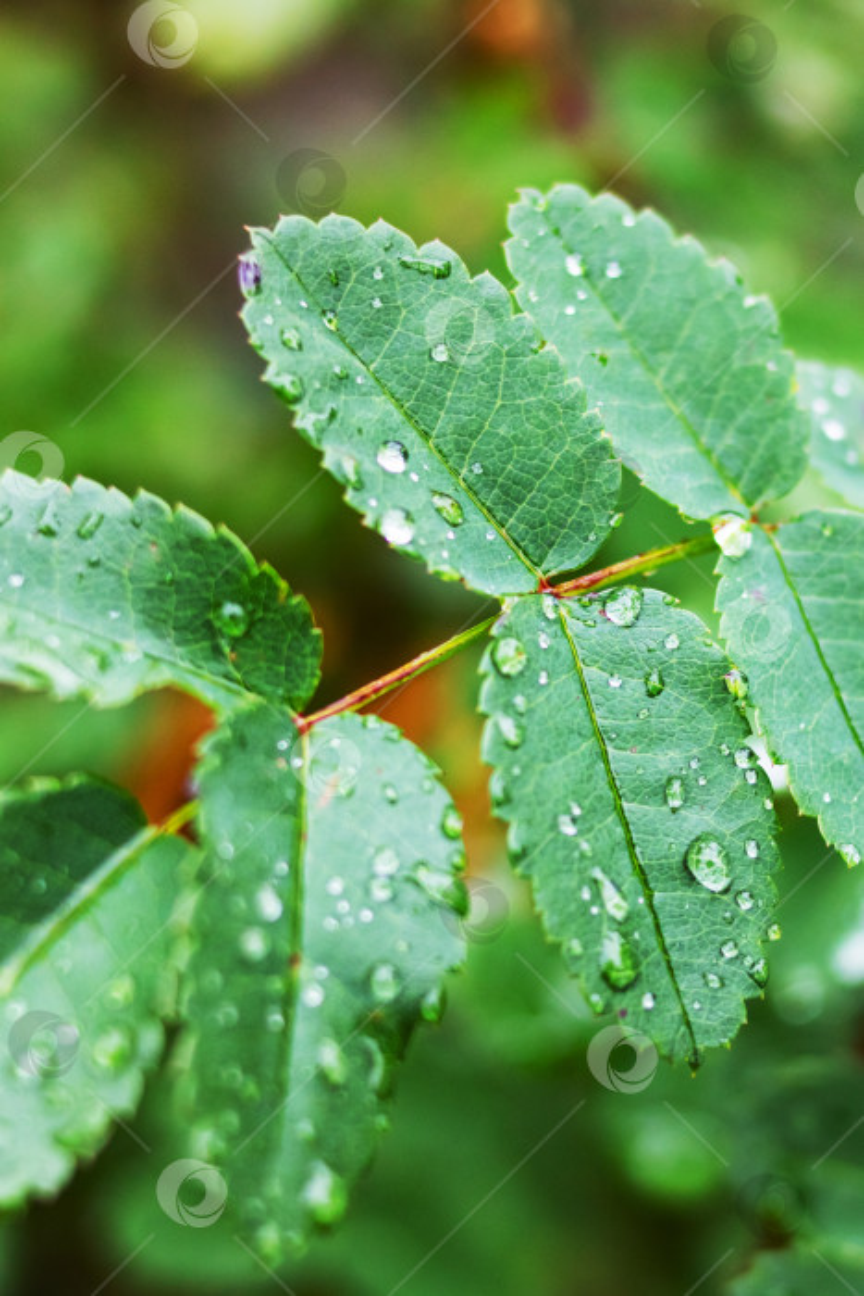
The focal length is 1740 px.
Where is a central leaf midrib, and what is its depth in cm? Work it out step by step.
Position in the image: (626, 830)
Endpoints: (559, 608), (696, 1052)
Span in pixels = √((696 - 559)² + (1052 - 608)²) = 465 px
True span ≈ 2.5 cm
Depth = focal length · true span / span in pixels = 1740 · 2.5 / 465 = 9.4 cm
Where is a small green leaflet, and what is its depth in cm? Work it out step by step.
Position in the image: (309, 954)
Endpoints: (271, 1259), (348, 715)
Span in pixels = √((348 - 271)² + (1259 - 715)²) = 549 px
True span ≈ 2.7 cm
Depth = focal length · true span / span in pixels = 1740 · 2.7 / 549 = 8.6 cm
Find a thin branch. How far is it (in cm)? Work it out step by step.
Position in the image: (485, 624)
Endpoints: (296, 724), (711, 535)
Span in pixels = √((711 - 296)² + (724 - 535)²) = 456 px
True span ≈ 2.5 cm
Depth = focal length · true span / span in pixels = 1740 · 2.5 / 456 = 9.5 cm
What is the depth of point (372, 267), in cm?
9.7
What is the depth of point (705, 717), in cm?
9.7
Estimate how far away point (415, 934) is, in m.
0.089
